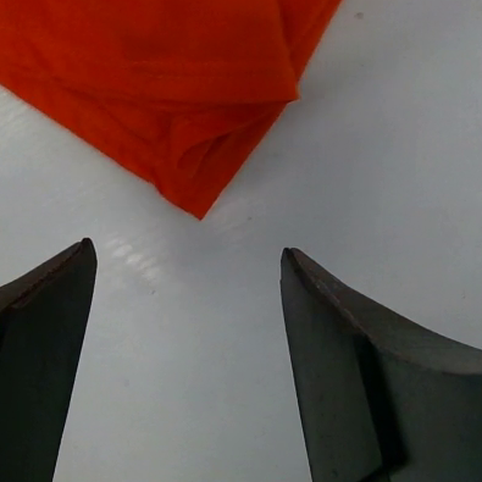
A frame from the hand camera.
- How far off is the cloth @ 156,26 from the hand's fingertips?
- 100mm.
